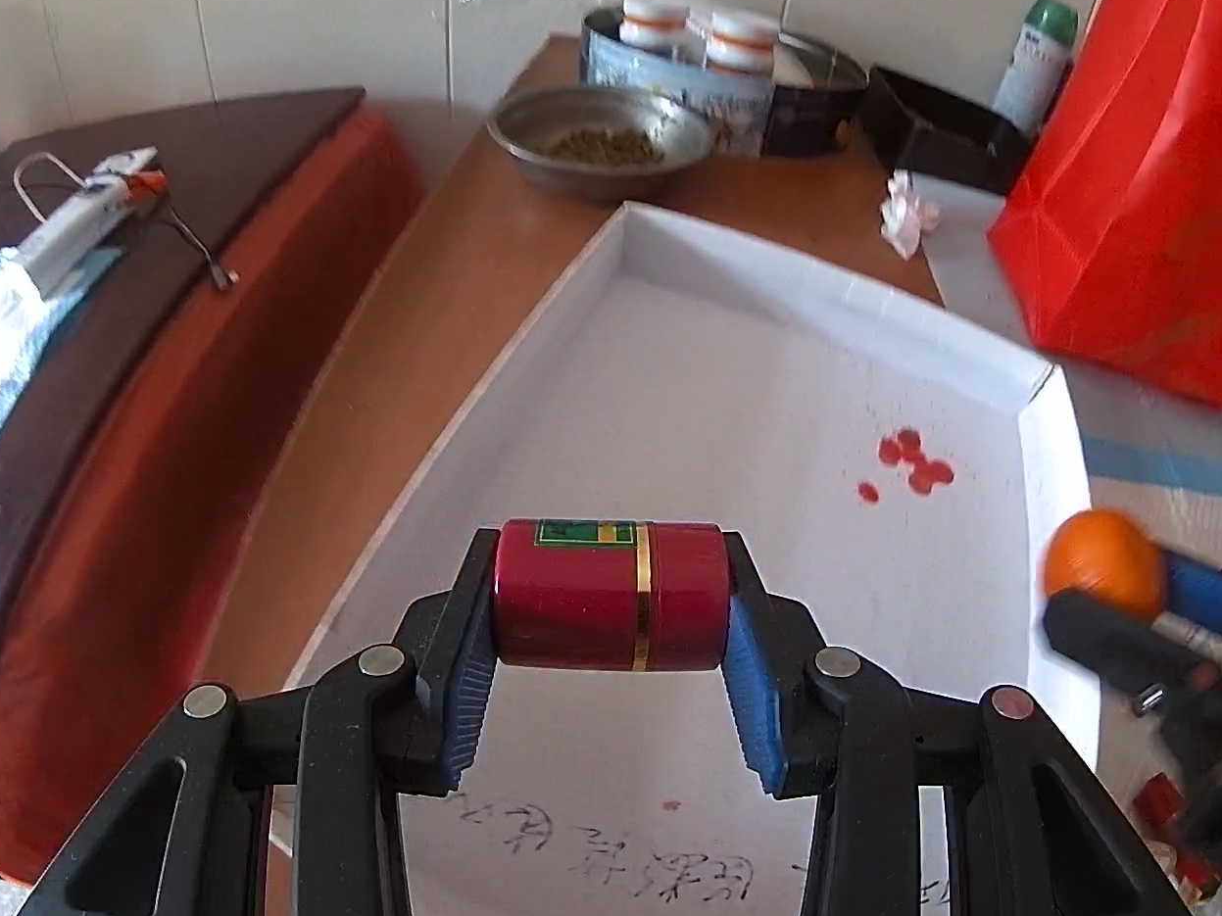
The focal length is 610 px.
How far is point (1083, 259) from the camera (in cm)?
27.6
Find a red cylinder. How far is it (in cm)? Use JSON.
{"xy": [582, 595], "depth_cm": 9.7}
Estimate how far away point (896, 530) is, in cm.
23.2
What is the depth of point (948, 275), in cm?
36.6
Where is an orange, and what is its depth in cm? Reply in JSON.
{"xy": [1099, 551], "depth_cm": 10.6}
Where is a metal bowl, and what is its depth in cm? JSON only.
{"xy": [544, 117], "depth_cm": 40.2}
